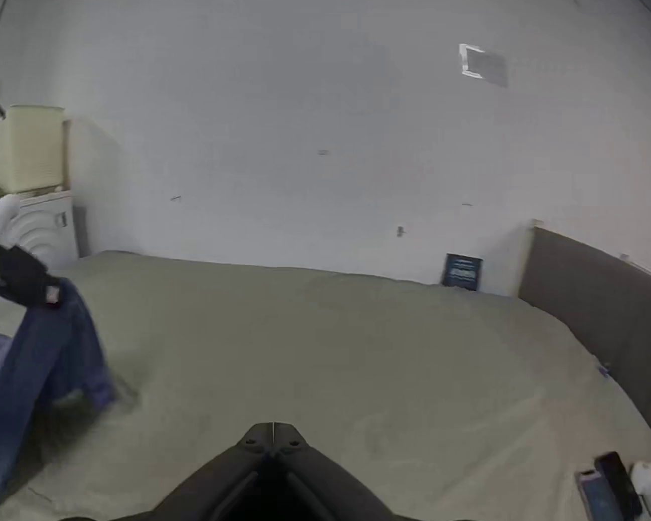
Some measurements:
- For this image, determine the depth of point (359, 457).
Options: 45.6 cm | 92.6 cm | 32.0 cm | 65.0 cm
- 32.0 cm
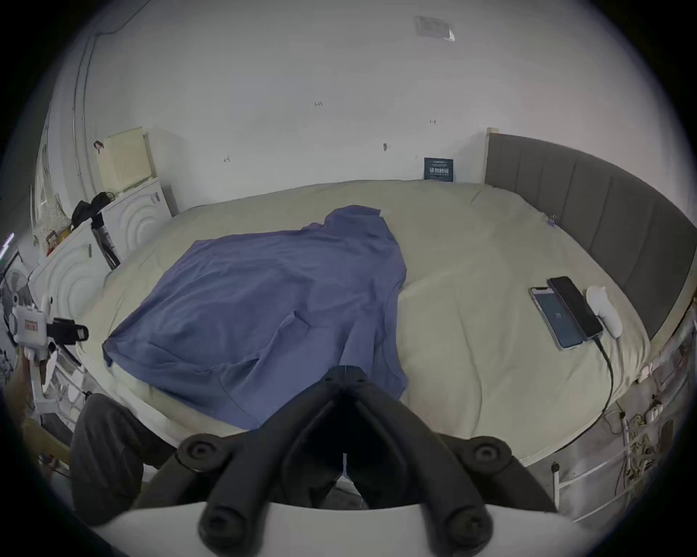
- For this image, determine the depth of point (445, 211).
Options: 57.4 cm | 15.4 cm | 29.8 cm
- 57.4 cm
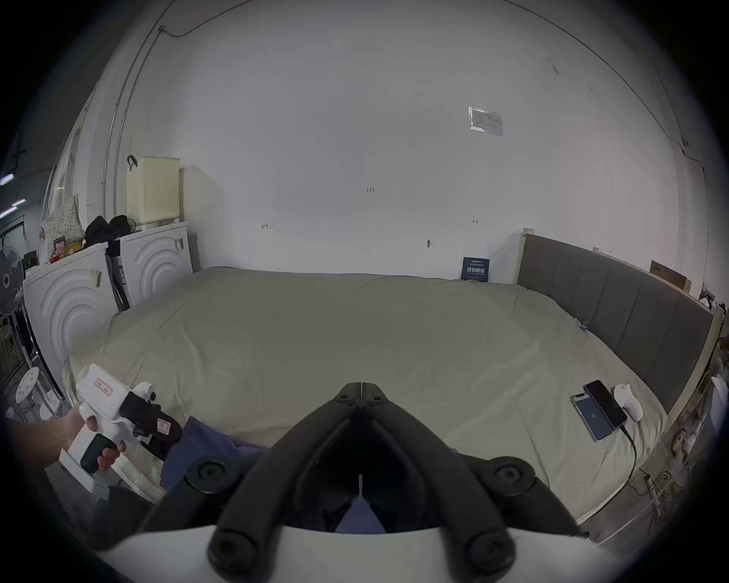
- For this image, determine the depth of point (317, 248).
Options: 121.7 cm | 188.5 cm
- 121.7 cm
